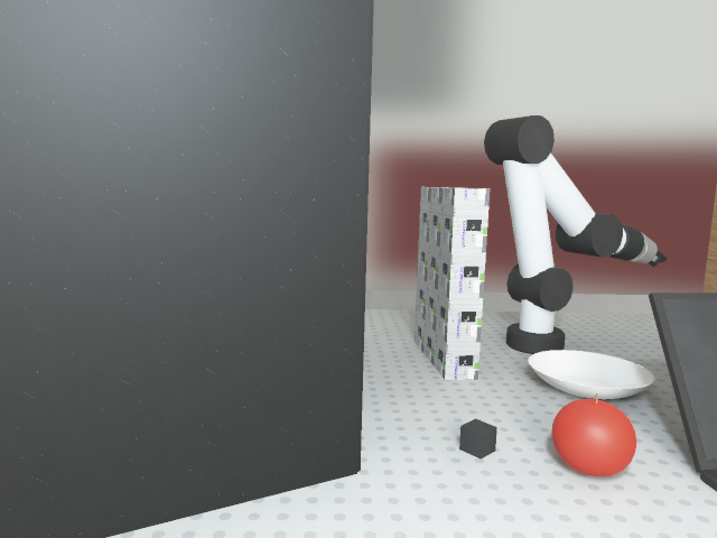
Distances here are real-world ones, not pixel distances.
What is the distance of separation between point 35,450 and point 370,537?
277mm

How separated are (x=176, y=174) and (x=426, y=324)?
1.987 feet

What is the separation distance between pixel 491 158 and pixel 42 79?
0.74 metres

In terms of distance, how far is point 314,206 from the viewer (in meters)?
0.49

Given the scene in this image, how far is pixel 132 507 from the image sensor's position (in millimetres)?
453

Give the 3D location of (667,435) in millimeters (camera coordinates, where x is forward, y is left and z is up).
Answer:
(670, -379, -204)

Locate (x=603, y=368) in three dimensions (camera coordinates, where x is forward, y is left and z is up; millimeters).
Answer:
(866, -389, -158)

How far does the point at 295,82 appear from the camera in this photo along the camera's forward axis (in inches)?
18.31

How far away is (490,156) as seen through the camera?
3.143ft

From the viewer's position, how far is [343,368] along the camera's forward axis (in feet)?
1.74

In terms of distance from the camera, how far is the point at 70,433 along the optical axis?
16.56 inches

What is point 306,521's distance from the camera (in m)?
0.48

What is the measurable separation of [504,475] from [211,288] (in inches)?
14.06

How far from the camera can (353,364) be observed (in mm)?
536

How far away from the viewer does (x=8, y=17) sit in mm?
363

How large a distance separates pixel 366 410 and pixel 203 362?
30.9 cm

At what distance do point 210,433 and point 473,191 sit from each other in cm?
50.8

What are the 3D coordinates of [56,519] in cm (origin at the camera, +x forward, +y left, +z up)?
(42.5, 24.0, -19.9)
